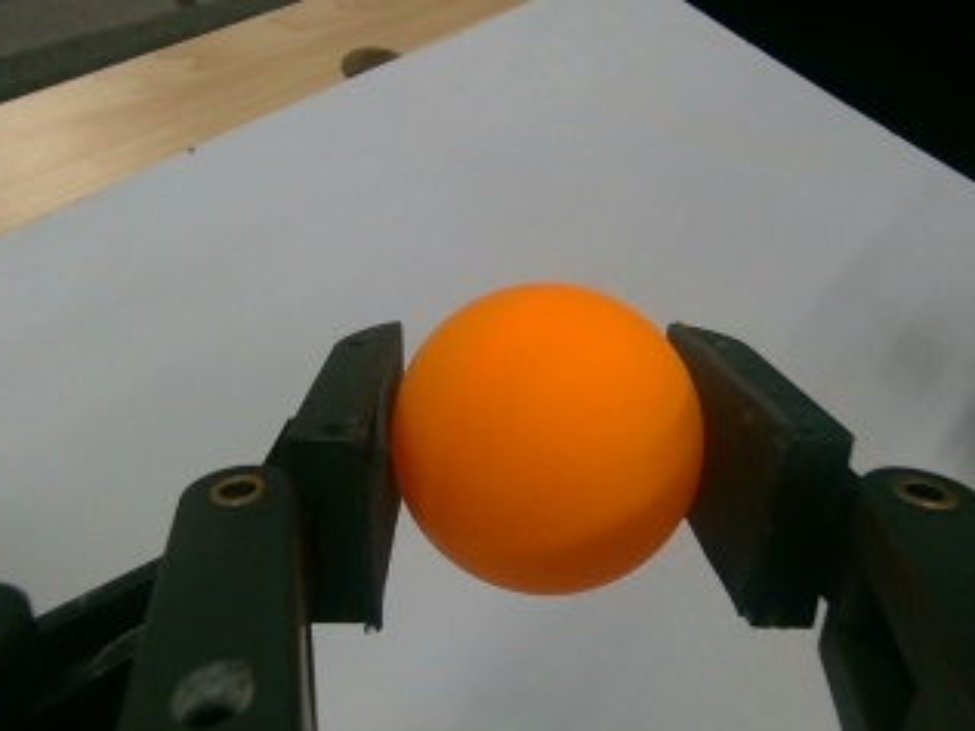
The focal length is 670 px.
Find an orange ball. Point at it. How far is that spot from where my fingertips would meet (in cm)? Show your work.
Where the fingertips would meet: pixel (525, 382), depth ~ 11.2 cm
Orange ball: pixel (544, 433), depth ~ 7.9 cm
Forward = object depth - fingertip depth = 7.9 - 11.2 = -3.3 cm
Right of the fingertips ~ -0.1 cm
Down from the fingertips ~ 0.5 cm
Distance = sqrt(forward**2 + right**2 + down**2) = sqrt((-3.3)**2 + (-0.1)**2 + 0.5**2) = 3.3 cm
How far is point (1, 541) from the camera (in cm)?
22.4
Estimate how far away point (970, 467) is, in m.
0.323
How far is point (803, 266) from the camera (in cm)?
37.8
